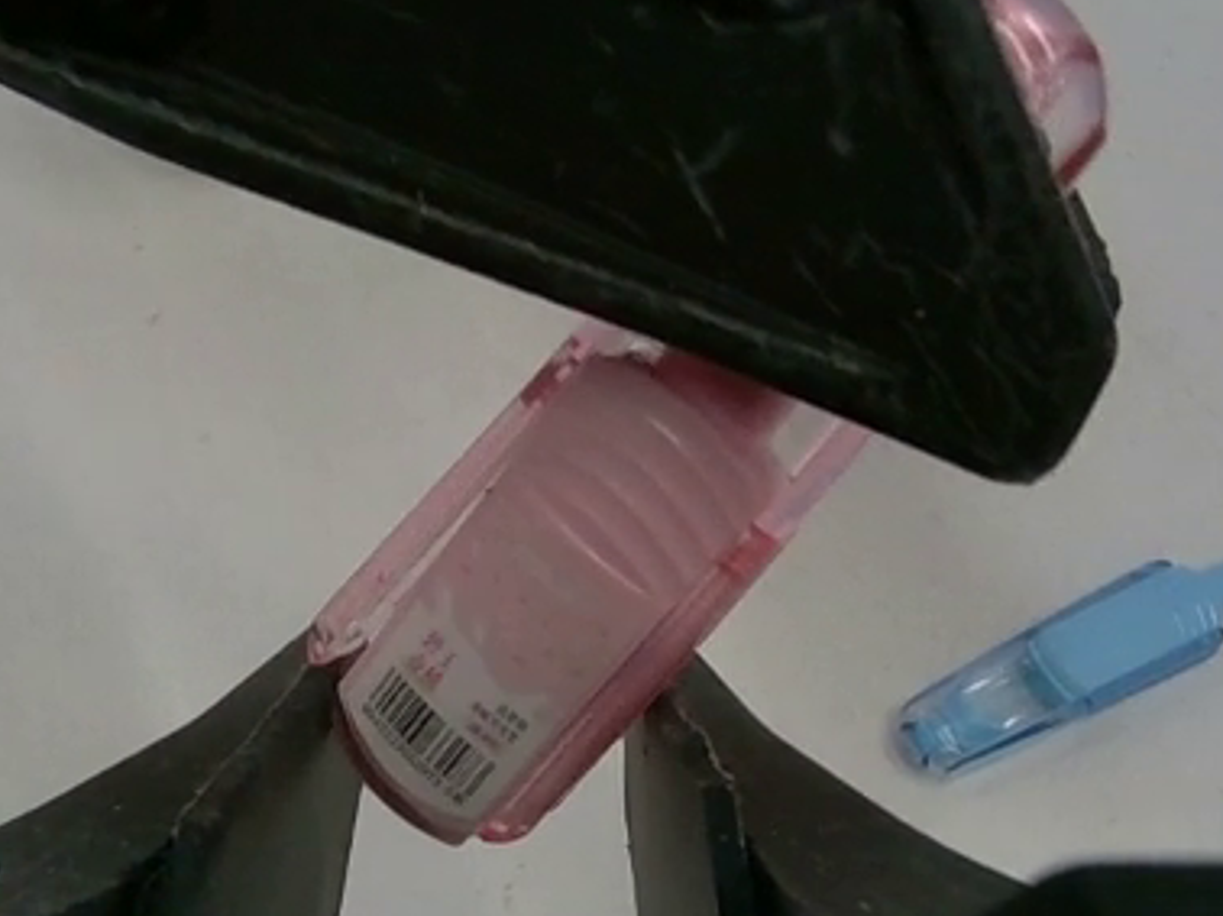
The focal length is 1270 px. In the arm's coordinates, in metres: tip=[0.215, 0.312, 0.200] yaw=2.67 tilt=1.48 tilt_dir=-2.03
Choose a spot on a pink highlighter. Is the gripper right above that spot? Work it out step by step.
Pink highlighter: pixel (564, 568)
Going straight down, the gripper lands at: (493, 645)
Offset right in the picture ≈ 0.013 m
Offset up in the picture ≈ -0.014 m, after correcting for the viewing angle (in raw pixels, the point is above the landing spot)
Picture right, in the arm's axes = (cos(yaw), sin(yaw)) = (cos(2.67), sin(2.67)) = (-0.891, 0.454)
Picture up, in the arm's axes = (-sin(yaw), cos(yaw)) = (-0.454, -0.891)
Move = offset right × picture right + offset up × picture up = 0.013 × (-0.891, 0.454) + (-0.014) × (-0.454, -0.891) = (-0.005, 0.018) m
Target = tip + move = (0.215, 0.312) + (-0.005, 0.018) = (0.210, 0.330) m
Length of the move = √((-0.005)² + 0.018²) = 0.019 m
Lined up (within 0.02 m)? 0.019 < 0.02, so yes
